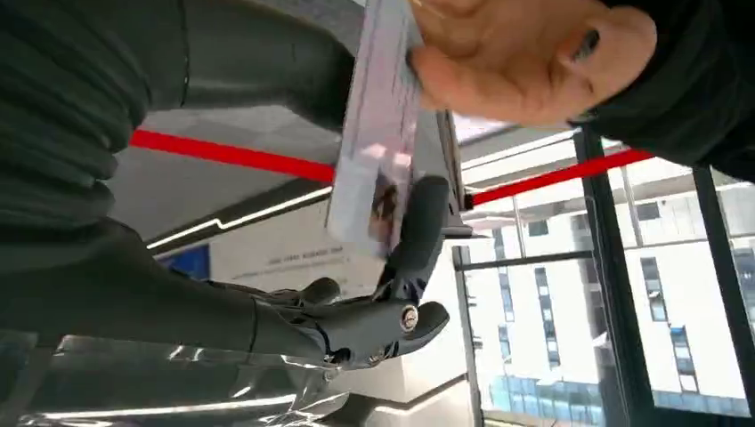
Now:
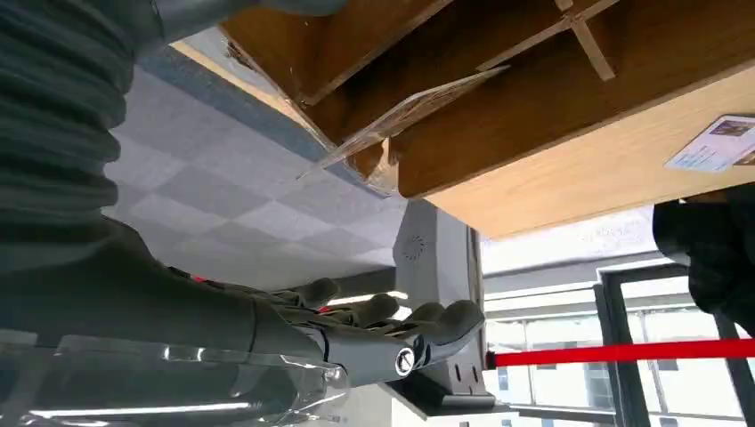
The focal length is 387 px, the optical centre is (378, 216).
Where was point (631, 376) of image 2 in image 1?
[608, 213]
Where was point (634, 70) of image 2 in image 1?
out of view
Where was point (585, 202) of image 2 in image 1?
out of view
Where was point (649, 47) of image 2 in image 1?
out of view
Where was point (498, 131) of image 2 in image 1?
out of view
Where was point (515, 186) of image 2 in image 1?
out of view
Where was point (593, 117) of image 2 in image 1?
out of view
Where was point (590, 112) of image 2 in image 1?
out of view
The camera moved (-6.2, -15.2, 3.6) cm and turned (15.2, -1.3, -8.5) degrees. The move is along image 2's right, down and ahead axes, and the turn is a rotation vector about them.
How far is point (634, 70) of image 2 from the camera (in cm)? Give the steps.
Same point in image 1: out of view, so can't triangulate
Depth ≈ 12.0 cm
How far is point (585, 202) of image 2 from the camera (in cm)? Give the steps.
Same point in image 1: out of view, so can't triangulate
Depth ≈ 49.0 cm
